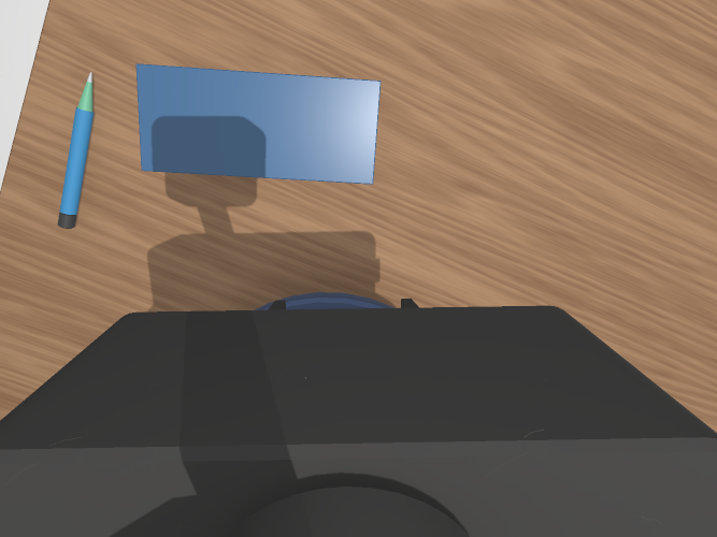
What is the pen's position relative to the fingertips, in the tool frame? (Unit: inches) Answer in a sentence. -> Along the gripper's own axes, the pen is offset from the fingertips by 6.9 inches to the left, 2.1 inches up and 5.0 inches forward.
What is the block's position relative to the fingertips, in the tool frame? (Unit: inches) Answer in a sentence. -> Along the gripper's own axes, the block is offset from the fingertips by 1.7 inches to the left, 2.9 inches up and 2.6 inches forward.
What is pixel <622, 160>'s position relative to the fingertips, in the tool frame? (Unit: inches) Answer in a sentence. -> Along the gripper's own axes, pixel <622, 160> is offset from the fingertips by 7.8 inches to the right, 1.9 inches up and 5.7 inches forward.
What is pixel <155, 37>'s position relative to the fingertips, in the tool frame? (Unit: inches) Answer in a sentence. -> Along the gripper's own axes, pixel <155, 37> is offset from the fingertips by 4.7 inches to the left, 5.0 inches up and 5.4 inches forward.
What's the distance from my viewpoint to pixel <594, 245>? (Unit: inches) Answer in a sentence. -> From the look of it, pixel <594, 245> is 12.7 inches from the camera.
left or right of the gripper, pixel <594, 245>? Answer in a sentence. -> Relative to the end effector, pixel <594, 245> falls on the right.
